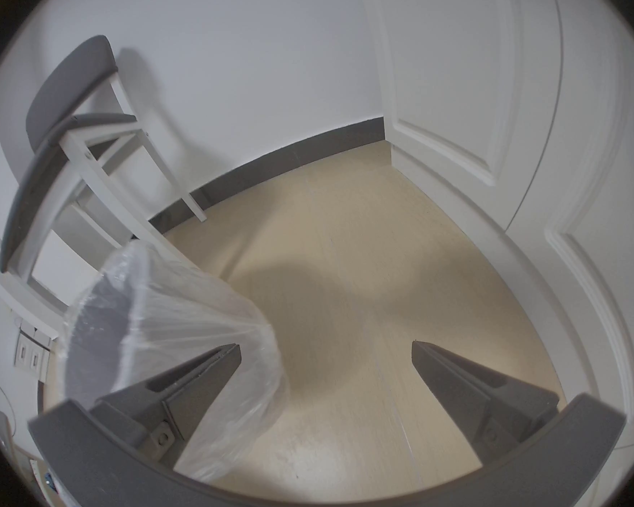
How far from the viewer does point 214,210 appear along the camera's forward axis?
67.2cm

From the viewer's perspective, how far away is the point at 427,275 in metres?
0.298

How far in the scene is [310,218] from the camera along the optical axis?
0.476 meters

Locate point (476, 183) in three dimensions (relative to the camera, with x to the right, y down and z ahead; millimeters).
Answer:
(254, -113, 227)

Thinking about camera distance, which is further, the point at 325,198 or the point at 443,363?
the point at 325,198

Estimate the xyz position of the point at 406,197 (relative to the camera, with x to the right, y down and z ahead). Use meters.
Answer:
(0.225, -0.142, 0.427)

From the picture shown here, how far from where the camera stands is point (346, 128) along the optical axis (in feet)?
1.987

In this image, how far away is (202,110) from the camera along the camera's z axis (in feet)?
1.469

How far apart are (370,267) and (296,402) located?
0.260m

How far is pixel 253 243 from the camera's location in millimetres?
478

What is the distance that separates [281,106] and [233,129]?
17.8 cm

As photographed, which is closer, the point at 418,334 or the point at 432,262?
the point at 418,334

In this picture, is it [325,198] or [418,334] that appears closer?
[418,334]

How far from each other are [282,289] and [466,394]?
0.345 meters

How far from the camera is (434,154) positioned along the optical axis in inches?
11.82

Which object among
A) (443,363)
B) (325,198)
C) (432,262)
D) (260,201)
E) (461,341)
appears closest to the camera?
(443,363)

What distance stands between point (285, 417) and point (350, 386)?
0.111 m

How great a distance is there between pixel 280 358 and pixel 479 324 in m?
0.327

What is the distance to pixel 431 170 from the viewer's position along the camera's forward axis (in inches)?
13.61

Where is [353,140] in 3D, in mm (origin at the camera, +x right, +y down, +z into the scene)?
(139, -434, 644)

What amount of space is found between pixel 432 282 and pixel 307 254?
25.4 centimetres

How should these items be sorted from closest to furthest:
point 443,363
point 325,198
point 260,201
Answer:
point 443,363, point 325,198, point 260,201

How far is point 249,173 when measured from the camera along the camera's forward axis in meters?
0.652
